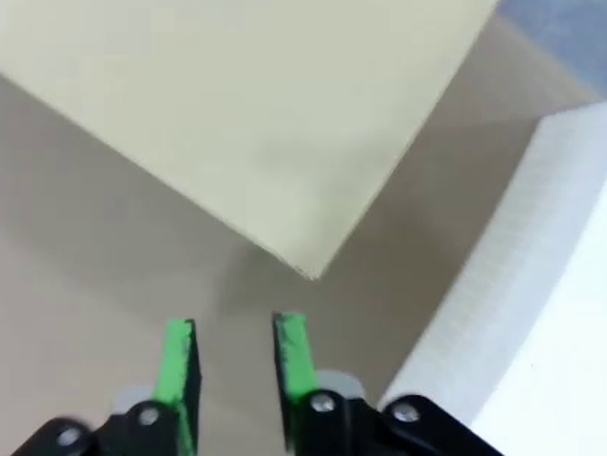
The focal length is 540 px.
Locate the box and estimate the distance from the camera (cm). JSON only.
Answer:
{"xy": [189, 36], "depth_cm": 25.5}

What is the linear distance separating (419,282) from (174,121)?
240mm

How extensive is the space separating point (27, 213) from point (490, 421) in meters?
0.35

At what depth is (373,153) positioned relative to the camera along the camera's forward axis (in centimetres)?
27.4

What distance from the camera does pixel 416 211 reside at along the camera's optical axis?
408mm

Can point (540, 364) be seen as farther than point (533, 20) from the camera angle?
No

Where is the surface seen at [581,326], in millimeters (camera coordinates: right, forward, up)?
(253, 439, -89)

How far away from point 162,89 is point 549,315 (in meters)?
0.24

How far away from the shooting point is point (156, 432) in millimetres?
98

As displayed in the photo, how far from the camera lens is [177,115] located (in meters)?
0.26

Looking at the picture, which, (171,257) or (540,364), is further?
(540,364)

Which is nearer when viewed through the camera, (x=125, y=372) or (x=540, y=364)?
(x=125, y=372)

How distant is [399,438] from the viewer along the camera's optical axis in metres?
0.10

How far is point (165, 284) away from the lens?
388 mm

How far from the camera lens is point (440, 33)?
27.1 centimetres

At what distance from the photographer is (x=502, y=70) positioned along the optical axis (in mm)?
405

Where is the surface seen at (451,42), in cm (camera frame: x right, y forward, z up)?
(8.2, 27.2, 9.9)

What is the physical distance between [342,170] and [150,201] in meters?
0.17
